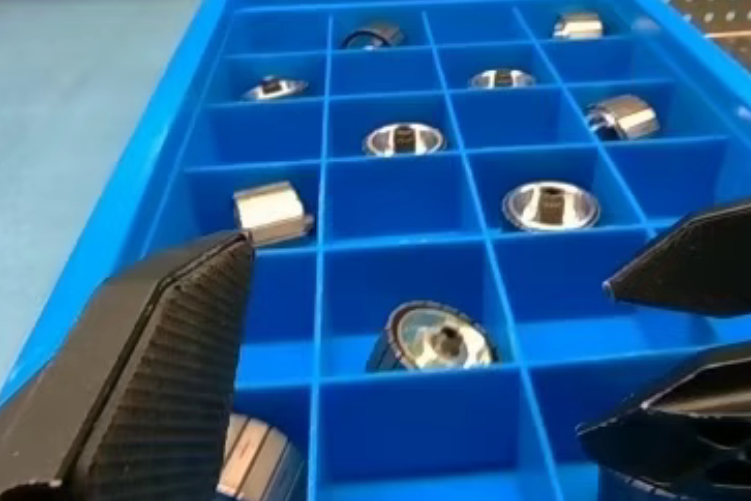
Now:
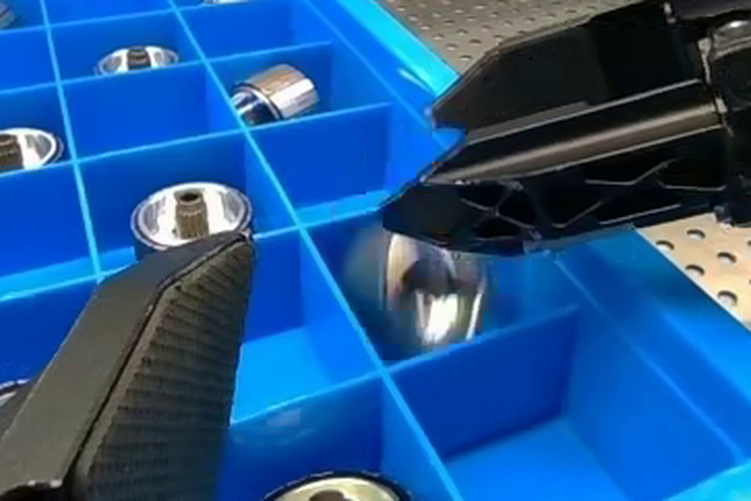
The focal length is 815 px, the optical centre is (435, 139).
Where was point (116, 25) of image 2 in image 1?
[485, 50]
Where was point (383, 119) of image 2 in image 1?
[721, 149]
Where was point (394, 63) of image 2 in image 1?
[734, 102]
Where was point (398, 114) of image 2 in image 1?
[735, 146]
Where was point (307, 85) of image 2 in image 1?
[649, 114]
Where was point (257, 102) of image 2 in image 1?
[604, 123]
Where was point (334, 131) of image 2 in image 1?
[675, 154]
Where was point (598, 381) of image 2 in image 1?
out of view
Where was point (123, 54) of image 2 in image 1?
[491, 74]
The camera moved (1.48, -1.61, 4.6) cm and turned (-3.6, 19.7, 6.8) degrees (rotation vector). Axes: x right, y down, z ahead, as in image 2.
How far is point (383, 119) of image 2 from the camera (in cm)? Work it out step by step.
Same point in image 1: (721, 149)
Lens distortion: small
With the camera's turn undone = (721, 149) rotated by (3.6, -19.7, -6.8) degrees = (427, 82)
Disparity in x = 427 − 383 = 44 px
Pixels from centre = 427 − 435 = -8 px
Depth = (focal length × move right − pixels from centre × move ahead) / disparity = (815 × 1.48 − (-8) × 4.6) / 44 = (1206.2 − (-36.8)) / 44 = 1243 / 44 = 28.2 cm
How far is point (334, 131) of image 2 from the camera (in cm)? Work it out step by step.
Same point in image 1: (675, 154)
Lens distortion: small
With the camera's turn undone = (675, 154) rotated by (3.6, -19.7, -6.8) degrees = (386, 92)
Disparity in x = 386 − 334 = 52 px
Pixels from centre = 386 − 435 = -49 px
Depth = (focal length × move right − pixels from centre × move ahead) / disparity = (815 × 1.48 − (-49) × 4.6) / 52 = (1206.2 − (-225.4)) / 52 = 1431.6 / 52 = 27.5 cm
